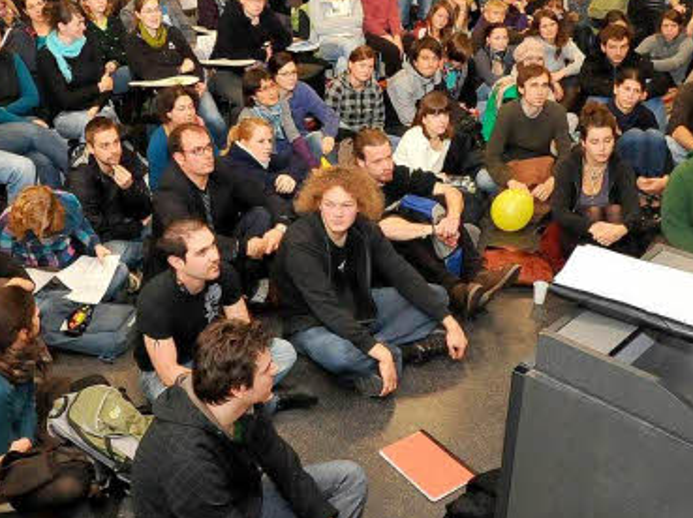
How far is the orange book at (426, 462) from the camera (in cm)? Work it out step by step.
Edge pixels: (397, 439), (458, 492)
Physical span ≈ 32.3 cm
Apparent span = sqrt((458 - 397)^2 + (492 - 439)^2) = 81 px
Focal length ≈ 790 px
Distance = focal length * physical span / apparent span = 790 * 32.3 / 81 = 315.0 cm
